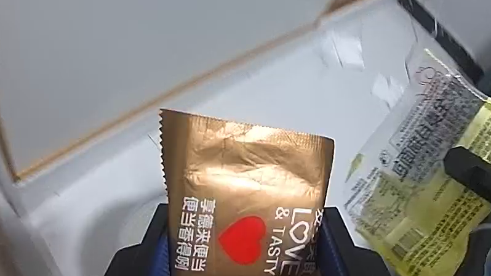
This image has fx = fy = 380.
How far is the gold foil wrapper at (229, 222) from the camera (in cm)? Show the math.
Physical size ~ 4.3 cm
Opposite edges: (168, 222), (320, 222)
Size in the image = 320 - 168 = 152 px
Distance = focal length * physical size / size in the image = 380 * 4.3 / 152 = 10.8 cm
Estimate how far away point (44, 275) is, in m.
0.52
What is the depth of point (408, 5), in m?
1.44
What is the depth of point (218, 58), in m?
0.67
